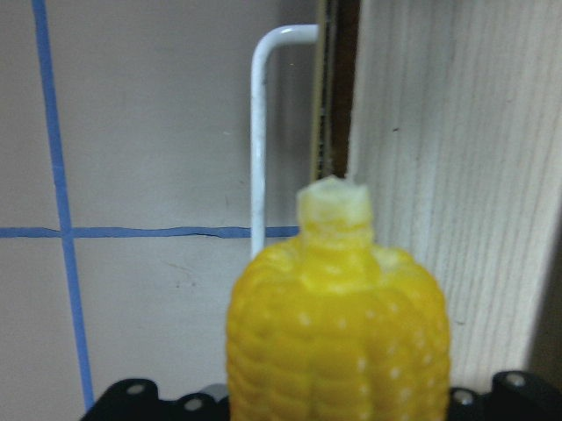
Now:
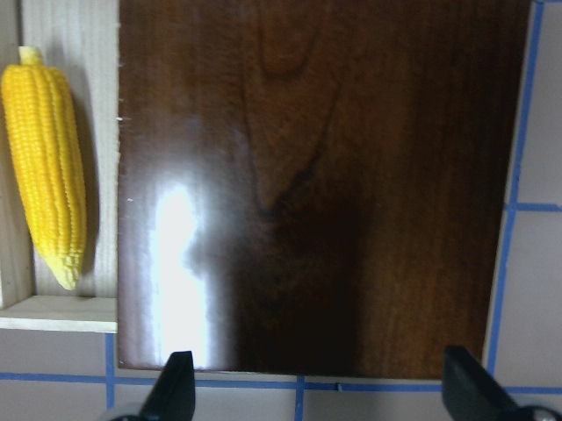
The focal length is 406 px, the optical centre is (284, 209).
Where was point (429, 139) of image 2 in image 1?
out of view
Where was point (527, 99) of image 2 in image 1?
out of view
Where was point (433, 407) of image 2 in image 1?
out of view
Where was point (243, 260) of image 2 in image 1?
out of view
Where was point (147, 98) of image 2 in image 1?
out of view
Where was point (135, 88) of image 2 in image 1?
out of view
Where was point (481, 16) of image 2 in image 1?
out of view
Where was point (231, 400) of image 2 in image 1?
out of view
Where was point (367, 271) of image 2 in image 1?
out of view
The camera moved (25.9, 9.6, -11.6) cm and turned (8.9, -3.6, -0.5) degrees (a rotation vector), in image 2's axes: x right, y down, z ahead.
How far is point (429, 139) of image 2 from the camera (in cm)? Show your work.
In image 1: out of view, so can't triangulate
Depth ~ 28.0 cm
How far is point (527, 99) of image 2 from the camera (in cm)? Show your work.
In image 1: out of view, so can't triangulate
Depth ~ 46.8 cm
